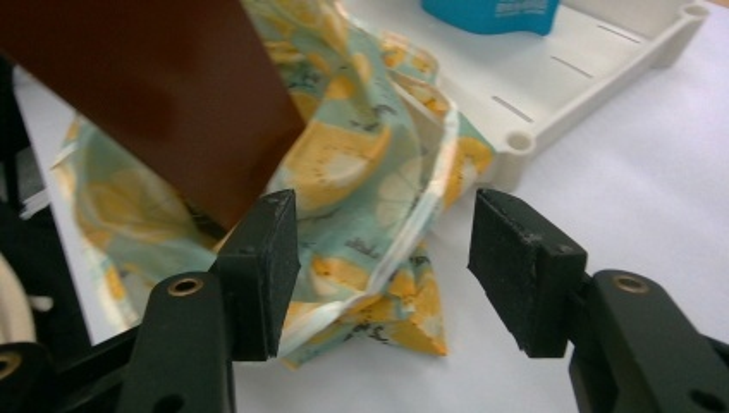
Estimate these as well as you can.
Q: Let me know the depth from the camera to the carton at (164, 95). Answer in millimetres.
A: 104 millimetres or so.
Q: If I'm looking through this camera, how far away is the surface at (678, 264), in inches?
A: Depth: 8 inches.
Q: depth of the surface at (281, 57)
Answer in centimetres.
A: Close to 29 centimetres.
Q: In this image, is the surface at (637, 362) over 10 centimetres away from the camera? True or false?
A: False
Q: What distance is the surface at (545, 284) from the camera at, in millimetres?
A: That's 71 millimetres.
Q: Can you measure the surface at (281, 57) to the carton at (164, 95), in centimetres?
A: 20 centimetres
